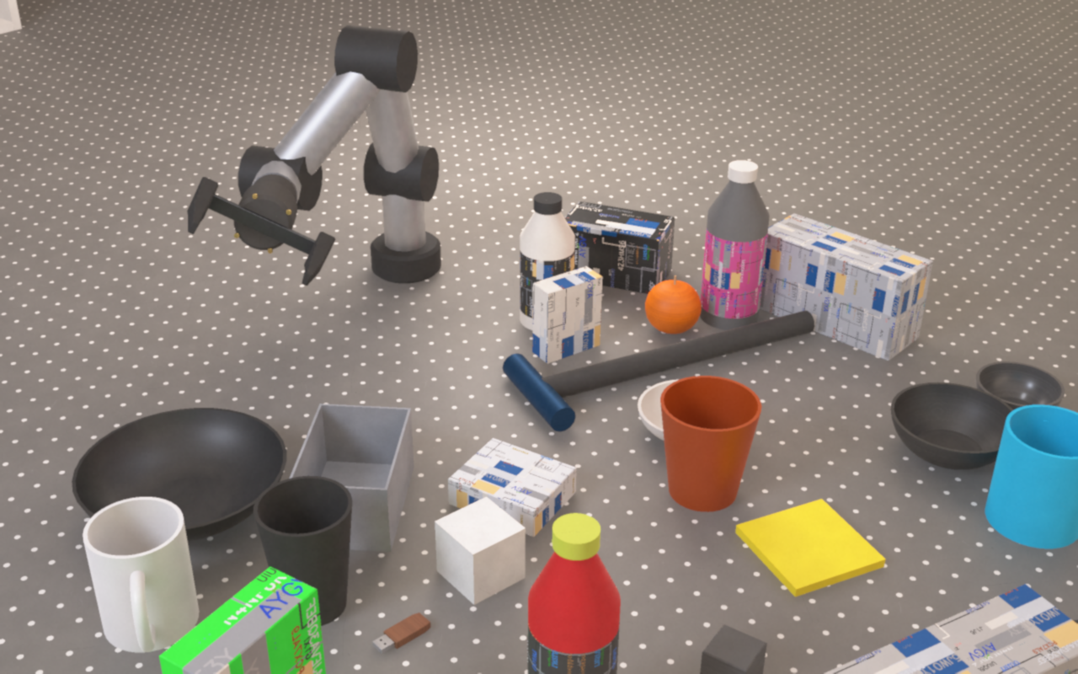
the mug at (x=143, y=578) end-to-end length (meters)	0.12
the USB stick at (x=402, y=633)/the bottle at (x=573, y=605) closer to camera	bottle
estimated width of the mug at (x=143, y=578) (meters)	0.07
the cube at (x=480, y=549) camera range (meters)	0.98
